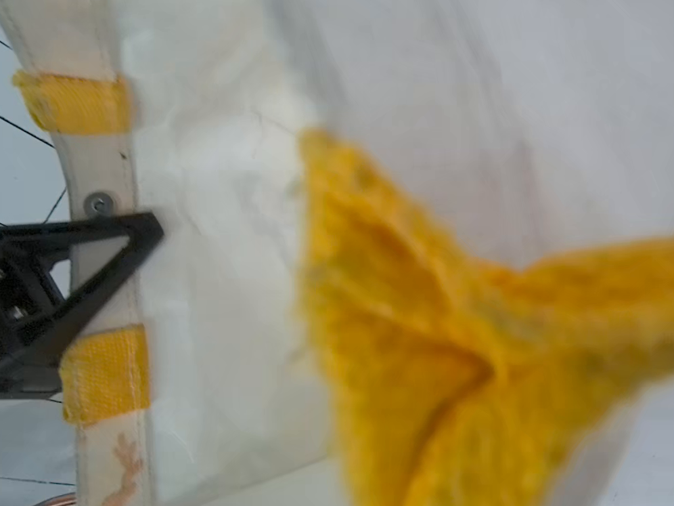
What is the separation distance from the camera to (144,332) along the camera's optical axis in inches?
10.87

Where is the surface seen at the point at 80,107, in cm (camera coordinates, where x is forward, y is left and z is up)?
(25.6, 11.7, 6.4)

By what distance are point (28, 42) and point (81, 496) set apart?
0.654ft

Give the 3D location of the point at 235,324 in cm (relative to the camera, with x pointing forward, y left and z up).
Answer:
(27.7, 5.4, -3.8)

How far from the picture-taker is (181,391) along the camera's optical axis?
27.9 cm

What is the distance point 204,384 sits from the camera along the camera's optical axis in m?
0.28

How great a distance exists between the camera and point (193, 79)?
0.25 m

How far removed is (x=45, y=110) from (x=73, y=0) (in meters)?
0.05

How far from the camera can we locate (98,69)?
0.25m

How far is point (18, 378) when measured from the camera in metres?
0.24

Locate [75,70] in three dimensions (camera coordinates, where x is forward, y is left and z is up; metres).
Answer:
(0.248, 0.115, 0.078)

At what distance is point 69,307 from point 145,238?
0.04 meters

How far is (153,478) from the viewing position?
272 mm

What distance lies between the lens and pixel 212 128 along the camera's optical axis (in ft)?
0.85

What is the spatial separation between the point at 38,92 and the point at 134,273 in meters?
0.09

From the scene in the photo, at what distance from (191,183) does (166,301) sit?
62 mm

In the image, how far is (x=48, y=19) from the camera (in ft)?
0.76
